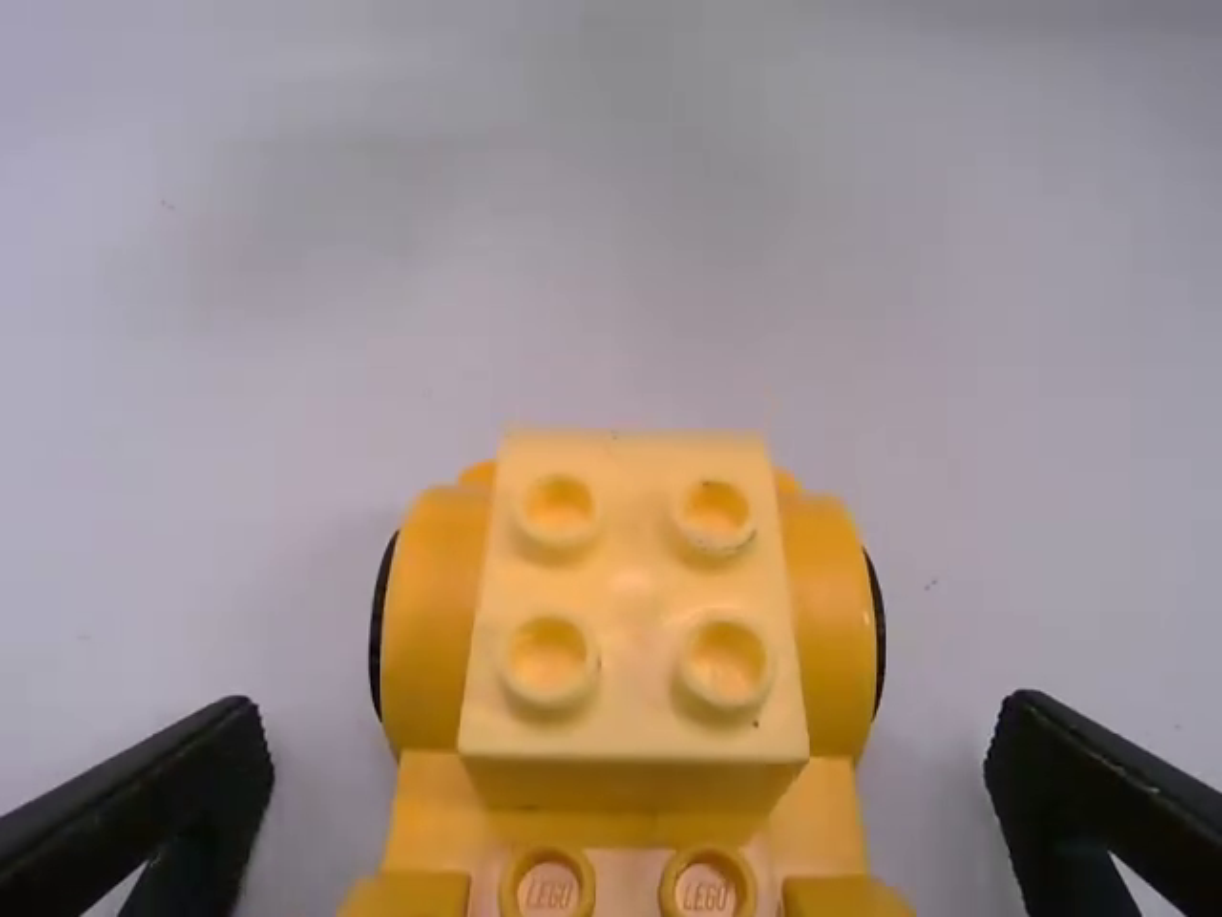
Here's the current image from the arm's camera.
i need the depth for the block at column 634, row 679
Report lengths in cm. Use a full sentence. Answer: The distance from the camera to the block at column 634, row 679 is 7.0 cm.
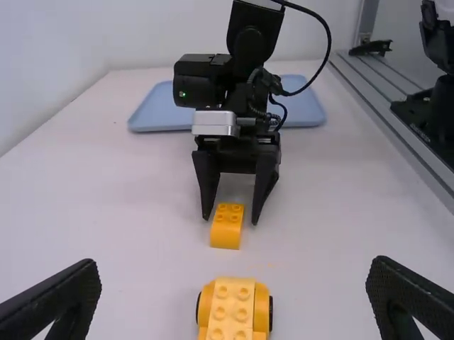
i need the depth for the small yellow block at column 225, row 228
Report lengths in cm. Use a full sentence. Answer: The distance from the camera to the small yellow block at column 225, row 228 is 29.5 cm.
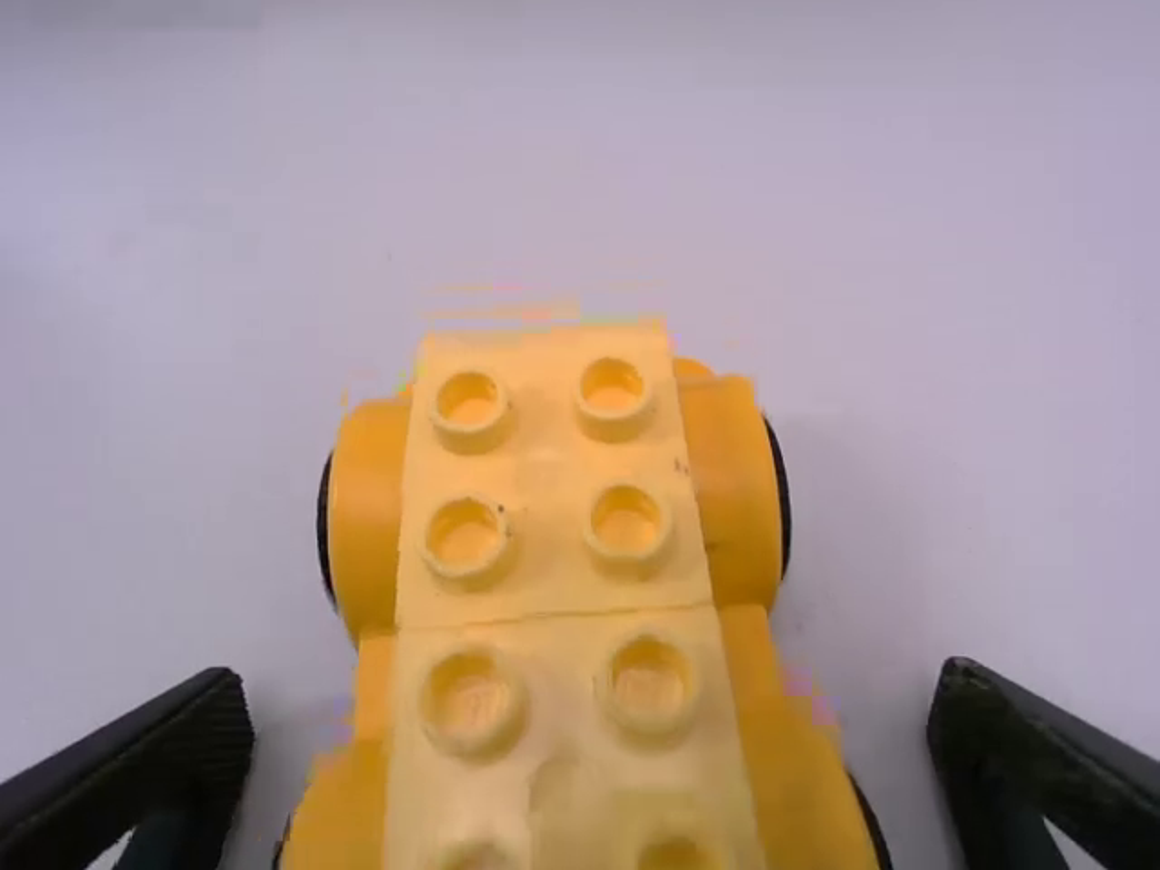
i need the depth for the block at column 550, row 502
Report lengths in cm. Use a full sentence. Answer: The distance from the camera to the block at column 550, row 502 is 7.6 cm.
